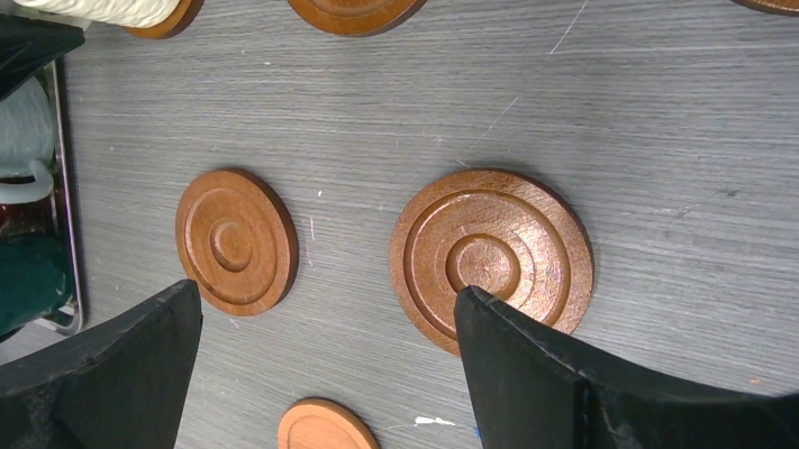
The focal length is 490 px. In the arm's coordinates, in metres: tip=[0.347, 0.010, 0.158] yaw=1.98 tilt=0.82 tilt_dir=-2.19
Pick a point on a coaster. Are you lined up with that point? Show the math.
Coaster: pixel (490, 234)
Going straight down, the gripper lands at: (452, 224)
Offset right in the picture ≈ 0.020 m
Offset up in the picture ≈ -0.003 m
Picture right, in the arm's axes = (cos(yaw), sin(yaw)) = (cos(1.98), sin(1.98)) = (-0.398, 0.917)
Picture up, in the arm's axes = (-sin(yaw), cos(yaw)) = (-0.917, -0.398)
Move = offset right × picture right + offset up × picture up = 0.020 × (-0.398, 0.917) + (-0.003) × (-0.917, -0.398) = (-0.005, 0.020) m
Goal = tip + move = (0.347, 0.010) + (-0.005, 0.020) = (0.342, 0.030) m
Distance to move = √((-0.005)² + 0.020²) = 0.021 m
Lined up (within 0.02 m)? 0.021 ≥ 0.02, so no
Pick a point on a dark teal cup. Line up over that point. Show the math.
Dark teal cup: pixel (3, 278)
Going straight down, the gripper lands at: (452, 224)
Offset right in the picture ≈ -0.383 m
Offset up in the picture ≈ -0.075 m
Picture right, in the arm's axes = (cos(yaw), sin(yaw)) = (cos(1.98), sin(1.98)) = (-0.398, 0.917)
Picture up, in the arm's axes = (-sin(yaw), cos(yaw)) = (-0.917, -0.398)
Move = offset right × picture right + offset up × picture up = -0.383 × (-0.398, 0.917) + (-0.075) × (-0.917, -0.398) = (0.221, -0.321) m
Goal = tip + move = (0.347, 0.010) + (0.221, -0.321) = (0.568, -0.311) m
Distance to move = √(0.221² + (-0.321)²) = 0.390 m
Already lined up (within 0.02 m)? 0.390 ≥ 0.02, so no
